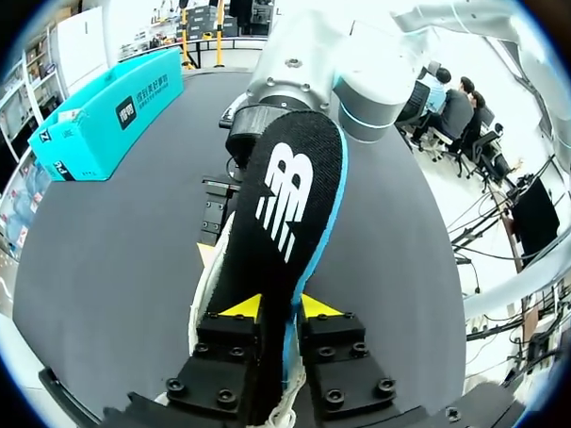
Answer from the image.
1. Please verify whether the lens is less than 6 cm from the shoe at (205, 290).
no
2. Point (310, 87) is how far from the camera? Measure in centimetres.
I'd say 16.5 cm.
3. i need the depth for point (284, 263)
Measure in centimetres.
Close to 9.7 cm.
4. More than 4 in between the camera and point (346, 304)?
yes
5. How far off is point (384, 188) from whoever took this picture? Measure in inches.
The camera is 13.6 in from point (384, 188).
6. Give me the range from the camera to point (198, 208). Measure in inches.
The camera is 10.4 in from point (198, 208).
